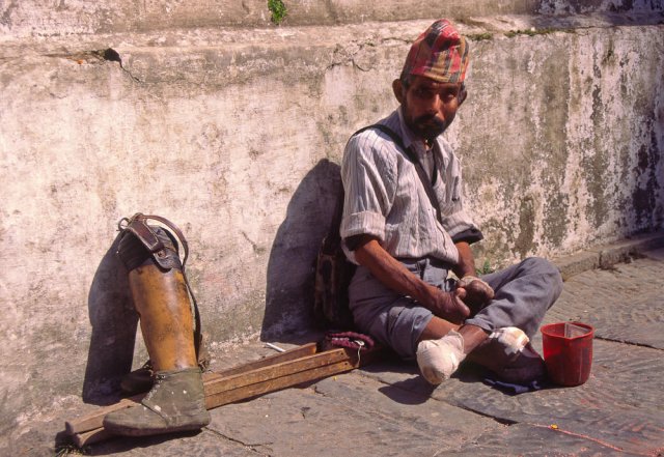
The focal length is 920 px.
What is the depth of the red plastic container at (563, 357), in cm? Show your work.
Endpoints: (567, 321), (567, 386)
Physical size ≈ 25.0 cm
Size in pixels = 386 − 321 = 65 px
Depth = focal length × physical size ÷ size in pixels = 920 × 25.0 ÷ 65 = 353.8 cm
